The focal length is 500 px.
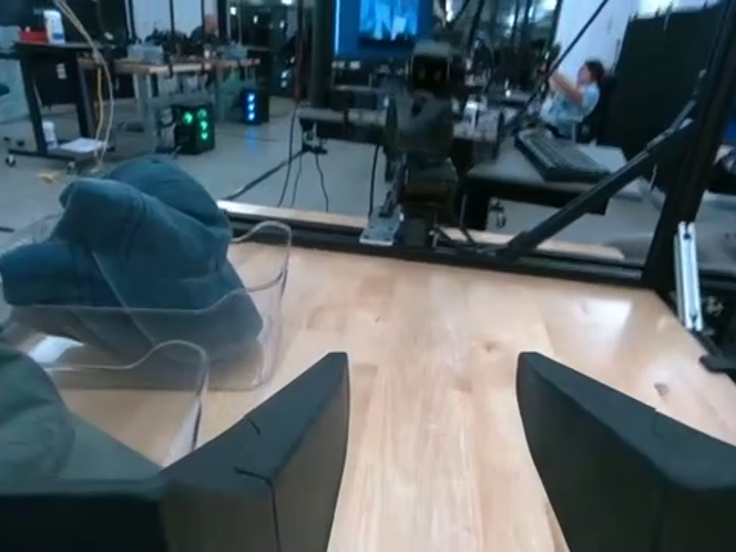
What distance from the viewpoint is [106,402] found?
0.424 metres

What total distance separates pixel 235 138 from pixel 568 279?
17.810ft

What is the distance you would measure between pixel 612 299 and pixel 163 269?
0.575 metres

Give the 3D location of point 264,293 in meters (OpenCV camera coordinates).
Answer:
(-0.129, 0.022, 0.623)

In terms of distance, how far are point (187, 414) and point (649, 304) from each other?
605 millimetres

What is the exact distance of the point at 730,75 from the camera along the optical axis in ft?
1.934

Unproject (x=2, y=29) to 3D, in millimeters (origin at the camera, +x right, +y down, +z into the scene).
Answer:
(-2800, -1884, 3860)

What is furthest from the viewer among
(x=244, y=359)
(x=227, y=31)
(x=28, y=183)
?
(x=227, y=31)

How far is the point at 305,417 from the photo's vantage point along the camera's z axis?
75mm

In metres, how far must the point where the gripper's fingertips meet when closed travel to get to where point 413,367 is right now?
0.399

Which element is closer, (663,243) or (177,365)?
(177,365)

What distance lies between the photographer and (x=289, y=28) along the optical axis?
227.98 inches

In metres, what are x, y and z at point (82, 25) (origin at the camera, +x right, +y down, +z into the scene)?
(-2.251, -1.973, 3.952)

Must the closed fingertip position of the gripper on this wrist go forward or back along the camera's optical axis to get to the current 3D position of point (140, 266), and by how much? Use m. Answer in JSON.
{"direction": "forward", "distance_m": 0.296}

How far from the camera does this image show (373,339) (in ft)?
1.787

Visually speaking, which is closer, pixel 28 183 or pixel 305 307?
pixel 305 307

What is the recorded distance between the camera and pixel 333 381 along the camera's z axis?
91 mm

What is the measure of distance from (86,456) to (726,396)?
0.561 m

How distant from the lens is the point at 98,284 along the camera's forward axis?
1.310 ft

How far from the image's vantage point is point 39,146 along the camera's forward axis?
4173 mm

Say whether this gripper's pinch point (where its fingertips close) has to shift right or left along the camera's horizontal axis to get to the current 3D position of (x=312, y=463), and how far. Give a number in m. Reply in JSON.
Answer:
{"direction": "left", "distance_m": 0.022}

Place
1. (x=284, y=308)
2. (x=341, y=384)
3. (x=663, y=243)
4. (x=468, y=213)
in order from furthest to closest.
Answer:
(x=468, y=213) > (x=663, y=243) > (x=284, y=308) > (x=341, y=384)

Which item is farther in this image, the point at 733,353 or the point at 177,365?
the point at 733,353

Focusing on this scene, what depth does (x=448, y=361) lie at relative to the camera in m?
0.516

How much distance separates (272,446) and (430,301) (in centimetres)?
57.7

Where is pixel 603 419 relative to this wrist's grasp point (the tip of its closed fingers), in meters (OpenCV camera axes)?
(0.021, 0.001, -0.038)

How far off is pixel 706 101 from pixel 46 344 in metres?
0.796
